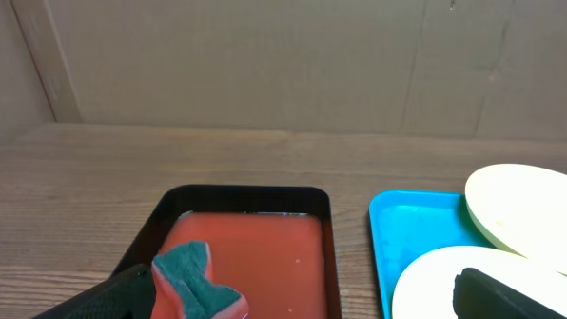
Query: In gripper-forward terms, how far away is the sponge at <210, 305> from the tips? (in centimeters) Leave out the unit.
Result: 10.0
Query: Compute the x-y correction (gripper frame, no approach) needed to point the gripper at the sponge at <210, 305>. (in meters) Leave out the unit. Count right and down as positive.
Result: (-0.074, 0.127)
